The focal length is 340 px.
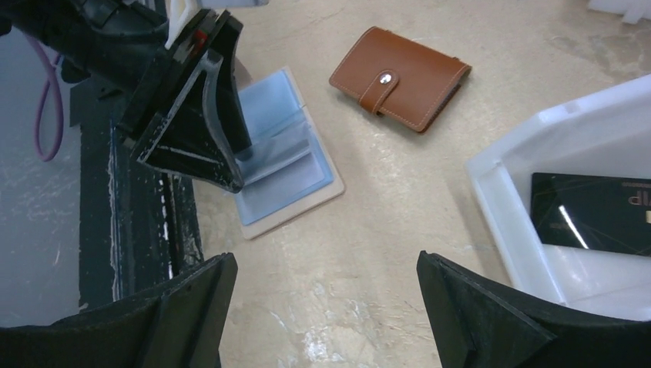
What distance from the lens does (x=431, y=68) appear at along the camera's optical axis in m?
0.29

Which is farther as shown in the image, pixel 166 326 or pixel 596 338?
pixel 166 326

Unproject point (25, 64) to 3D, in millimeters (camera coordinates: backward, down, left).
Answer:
(-517, -183, 458)

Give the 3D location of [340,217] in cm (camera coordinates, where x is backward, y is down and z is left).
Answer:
(-29.3, 2.9, -1.4)

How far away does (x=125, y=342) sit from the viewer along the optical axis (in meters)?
0.07

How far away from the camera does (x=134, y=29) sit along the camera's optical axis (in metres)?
0.21

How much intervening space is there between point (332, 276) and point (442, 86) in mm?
183

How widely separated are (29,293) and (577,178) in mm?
541

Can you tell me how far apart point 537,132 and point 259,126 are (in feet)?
0.81

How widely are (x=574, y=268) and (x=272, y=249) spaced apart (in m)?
0.23

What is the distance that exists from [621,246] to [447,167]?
5.00 inches

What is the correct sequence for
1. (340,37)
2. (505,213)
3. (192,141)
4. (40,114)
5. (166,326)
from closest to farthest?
(166,326)
(505,213)
(192,141)
(340,37)
(40,114)

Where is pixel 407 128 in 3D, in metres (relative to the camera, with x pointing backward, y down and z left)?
(-0.299, -0.050, -0.073)

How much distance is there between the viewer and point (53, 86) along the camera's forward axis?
0.48 m

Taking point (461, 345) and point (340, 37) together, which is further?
point (340, 37)

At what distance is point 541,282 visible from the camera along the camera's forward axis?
19.6 centimetres

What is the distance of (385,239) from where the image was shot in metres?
0.28

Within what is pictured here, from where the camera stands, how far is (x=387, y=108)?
11.39 inches

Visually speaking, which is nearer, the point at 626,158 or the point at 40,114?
the point at 626,158

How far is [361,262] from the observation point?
27.5 centimetres

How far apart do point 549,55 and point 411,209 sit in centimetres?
17.7

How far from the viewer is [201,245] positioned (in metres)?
0.33

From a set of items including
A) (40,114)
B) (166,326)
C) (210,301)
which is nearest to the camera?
(166,326)
